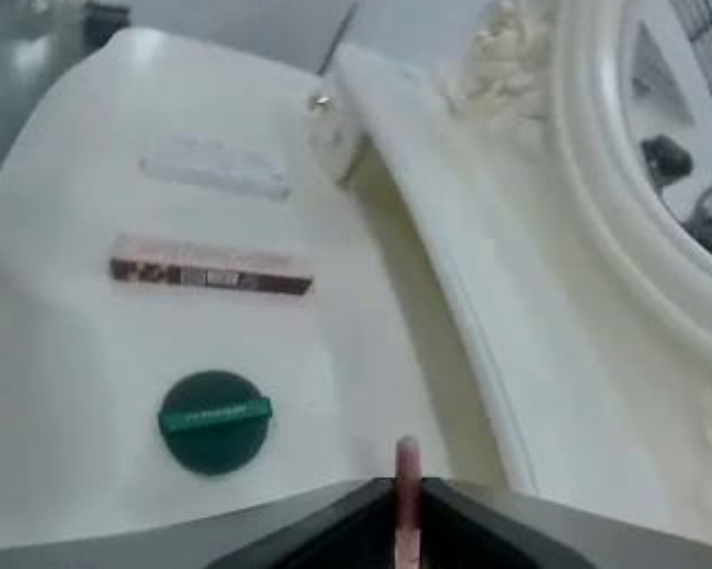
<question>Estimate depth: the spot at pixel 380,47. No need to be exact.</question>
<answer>~27in</answer>
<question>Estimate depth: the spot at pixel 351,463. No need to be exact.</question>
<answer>~7in</answer>
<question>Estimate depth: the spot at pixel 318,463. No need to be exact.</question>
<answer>~7in</answer>
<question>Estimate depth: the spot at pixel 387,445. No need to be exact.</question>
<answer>~8in</answer>
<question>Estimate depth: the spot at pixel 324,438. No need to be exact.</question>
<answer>~8in</answer>
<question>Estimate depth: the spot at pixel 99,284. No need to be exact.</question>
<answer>~8in</answer>
